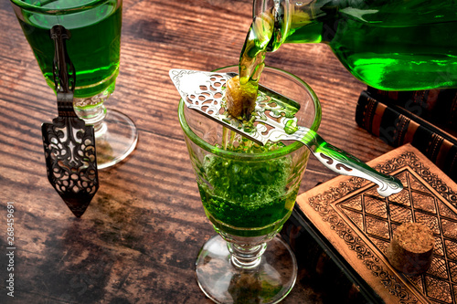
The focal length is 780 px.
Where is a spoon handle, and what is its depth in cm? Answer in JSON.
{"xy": [349, 163], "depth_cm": 45.8}
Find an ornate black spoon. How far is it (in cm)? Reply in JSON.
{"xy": [69, 136], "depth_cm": 53.8}
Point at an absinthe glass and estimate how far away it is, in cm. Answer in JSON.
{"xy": [248, 199], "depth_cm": 47.9}
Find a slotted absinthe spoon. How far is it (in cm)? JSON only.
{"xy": [271, 123], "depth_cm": 48.5}
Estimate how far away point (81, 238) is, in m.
0.556
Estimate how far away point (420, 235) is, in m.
0.504
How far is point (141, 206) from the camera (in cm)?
57.9
